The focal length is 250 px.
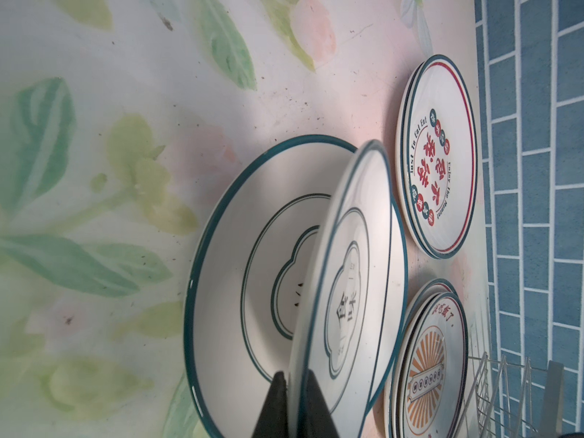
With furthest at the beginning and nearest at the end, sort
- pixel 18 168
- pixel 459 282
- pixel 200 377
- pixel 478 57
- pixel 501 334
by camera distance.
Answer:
pixel 501 334, pixel 478 57, pixel 459 282, pixel 200 377, pixel 18 168

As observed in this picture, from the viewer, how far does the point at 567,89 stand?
39.3 centimetres

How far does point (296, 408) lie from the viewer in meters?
0.067

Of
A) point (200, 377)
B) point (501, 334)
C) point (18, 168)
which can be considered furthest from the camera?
point (501, 334)

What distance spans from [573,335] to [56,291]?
73.8 centimetres

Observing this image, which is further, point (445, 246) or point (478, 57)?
point (478, 57)

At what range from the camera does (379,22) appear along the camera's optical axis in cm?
24.6

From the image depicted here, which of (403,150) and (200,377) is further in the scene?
(403,150)

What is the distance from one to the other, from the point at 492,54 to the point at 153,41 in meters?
0.556

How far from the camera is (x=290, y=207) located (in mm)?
160

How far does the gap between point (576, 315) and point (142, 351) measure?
686 mm

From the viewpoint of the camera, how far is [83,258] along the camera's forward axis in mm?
101

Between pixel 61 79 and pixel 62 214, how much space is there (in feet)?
0.162

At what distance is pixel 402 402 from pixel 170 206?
249 millimetres

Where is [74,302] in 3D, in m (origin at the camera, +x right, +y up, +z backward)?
(-0.089, -0.032, -0.098)

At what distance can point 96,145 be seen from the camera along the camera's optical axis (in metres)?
0.106

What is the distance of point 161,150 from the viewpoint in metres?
0.122

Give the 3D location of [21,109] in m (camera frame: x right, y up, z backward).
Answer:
(-0.099, 0.037, -0.093)

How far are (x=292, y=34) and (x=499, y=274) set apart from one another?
1.962 ft

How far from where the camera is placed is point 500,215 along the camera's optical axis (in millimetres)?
488

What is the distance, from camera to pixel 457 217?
0.325 m

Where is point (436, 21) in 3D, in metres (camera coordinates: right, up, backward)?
(0.182, 0.230, -0.328)
